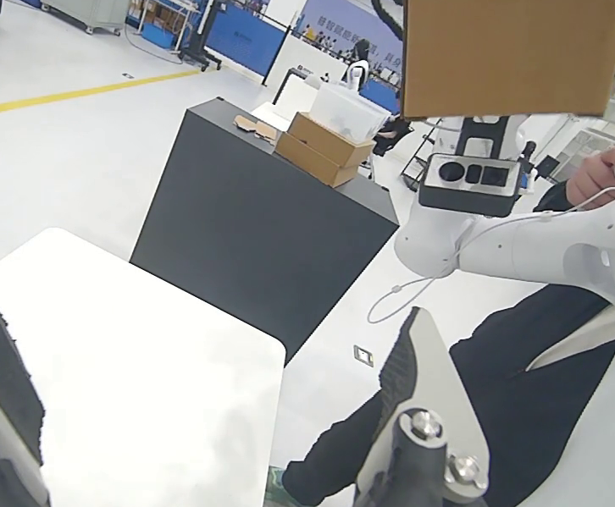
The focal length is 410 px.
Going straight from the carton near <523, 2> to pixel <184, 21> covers 6.81 m.
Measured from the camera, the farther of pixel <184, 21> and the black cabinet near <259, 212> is pixel <184, 21>.
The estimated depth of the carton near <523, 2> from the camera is 0.18 m.
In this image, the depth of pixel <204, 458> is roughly 0.58 m.
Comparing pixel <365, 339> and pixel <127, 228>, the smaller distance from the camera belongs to pixel <127, 228>.
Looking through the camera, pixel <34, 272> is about 0.67 m away.
